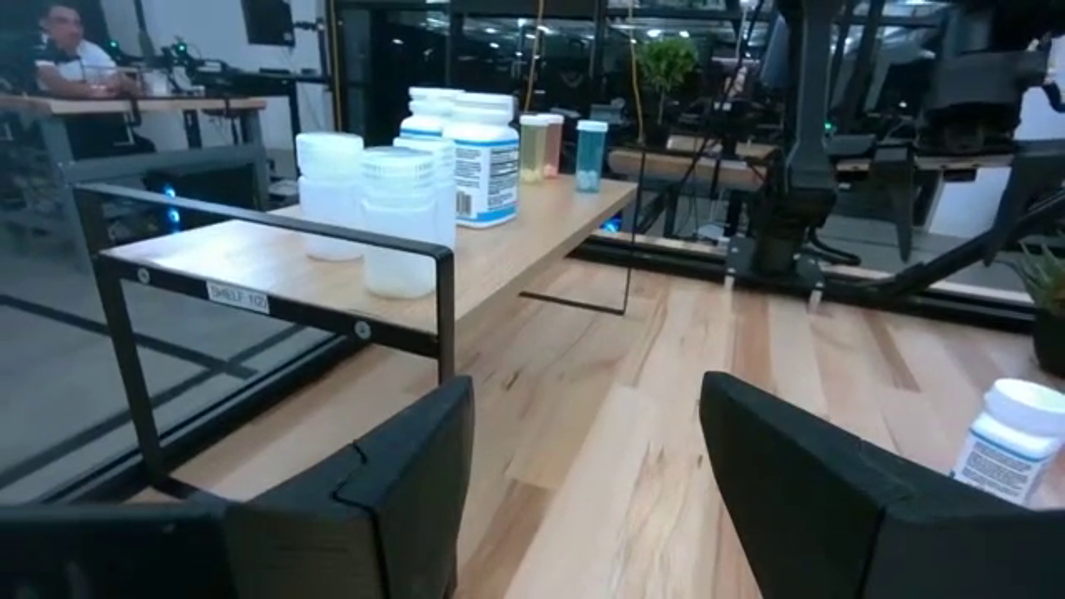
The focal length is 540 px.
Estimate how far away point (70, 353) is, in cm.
228.7
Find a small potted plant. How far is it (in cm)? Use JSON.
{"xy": [1040, 268], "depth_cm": 52.8}
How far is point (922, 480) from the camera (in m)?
0.06
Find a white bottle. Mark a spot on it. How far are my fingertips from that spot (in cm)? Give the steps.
Where the fingertips would meet: pixel (587, 400), depth ≈ 11.0 cm
White bottle: pixel (483, 133), depth ≈ 33.7 cm
Forward = object depth - fingertip depth = 33.7 - 11.0 = 22.7 cm
Right of the fingertips ≈ -4.4 cm
Down from the fingertips ≈ -12.7 cm
Distance = sqrt(forward^2 + right^2 + down^2) = sqrt(22.7^2 + (-4.4)^2 + (-12.7)^2) = 26.4 cm
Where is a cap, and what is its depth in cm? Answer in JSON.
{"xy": [586, 125], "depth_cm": 47.9}
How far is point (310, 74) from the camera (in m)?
3.62
